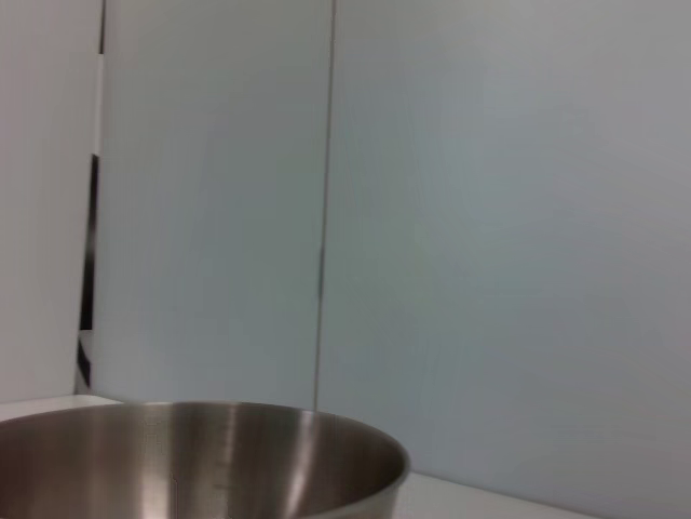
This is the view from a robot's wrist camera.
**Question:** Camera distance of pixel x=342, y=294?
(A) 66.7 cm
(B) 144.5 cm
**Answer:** A

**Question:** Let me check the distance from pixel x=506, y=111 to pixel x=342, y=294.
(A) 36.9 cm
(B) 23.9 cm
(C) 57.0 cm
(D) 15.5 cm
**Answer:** B

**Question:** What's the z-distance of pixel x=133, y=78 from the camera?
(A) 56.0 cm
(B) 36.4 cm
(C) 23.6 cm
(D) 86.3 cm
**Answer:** D

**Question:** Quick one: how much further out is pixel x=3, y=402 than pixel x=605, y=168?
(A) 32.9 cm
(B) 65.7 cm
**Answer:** A

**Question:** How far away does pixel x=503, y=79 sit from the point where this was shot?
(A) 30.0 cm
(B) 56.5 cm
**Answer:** B

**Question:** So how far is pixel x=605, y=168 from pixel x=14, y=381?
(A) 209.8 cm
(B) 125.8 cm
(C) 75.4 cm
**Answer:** C

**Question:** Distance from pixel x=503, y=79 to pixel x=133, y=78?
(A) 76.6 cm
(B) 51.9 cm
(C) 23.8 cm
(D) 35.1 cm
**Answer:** B

